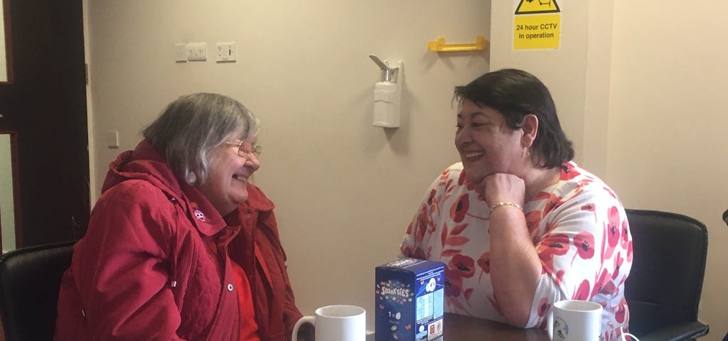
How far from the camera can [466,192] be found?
5.62 ft

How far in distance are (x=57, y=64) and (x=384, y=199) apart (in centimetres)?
190

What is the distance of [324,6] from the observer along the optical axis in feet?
10.0

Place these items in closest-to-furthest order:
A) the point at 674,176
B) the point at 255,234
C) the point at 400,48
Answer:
1. the point at 255,234
2. the point at 674,176
3. the point at 400,48

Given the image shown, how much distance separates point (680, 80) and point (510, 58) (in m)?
0.61

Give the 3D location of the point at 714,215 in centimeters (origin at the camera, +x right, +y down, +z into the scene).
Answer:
(125, 16, 232)

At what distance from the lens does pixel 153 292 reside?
1367 mm

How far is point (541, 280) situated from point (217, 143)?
869mm

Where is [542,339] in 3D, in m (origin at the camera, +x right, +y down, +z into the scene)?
(0.35, 0.33, 1.26)

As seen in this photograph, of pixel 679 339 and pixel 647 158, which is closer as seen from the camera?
pixel 679 339

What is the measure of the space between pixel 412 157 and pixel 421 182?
0.12 metres

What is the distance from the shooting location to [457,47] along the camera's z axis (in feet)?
8.97

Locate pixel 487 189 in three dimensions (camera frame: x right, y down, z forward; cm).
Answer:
(29, 5, 156)

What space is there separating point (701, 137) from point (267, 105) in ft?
6.36

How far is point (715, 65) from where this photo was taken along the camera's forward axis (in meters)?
2.27

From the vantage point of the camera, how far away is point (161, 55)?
11.5 ft

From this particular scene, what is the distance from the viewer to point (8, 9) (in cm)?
315

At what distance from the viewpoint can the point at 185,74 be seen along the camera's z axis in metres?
3.45

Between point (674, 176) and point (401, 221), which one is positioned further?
point (401, 221)

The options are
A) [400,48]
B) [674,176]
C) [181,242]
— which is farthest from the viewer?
[400,48]

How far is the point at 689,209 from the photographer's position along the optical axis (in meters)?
2.36

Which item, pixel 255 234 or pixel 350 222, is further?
pixel 350 222

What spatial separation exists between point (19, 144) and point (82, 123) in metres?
0.47
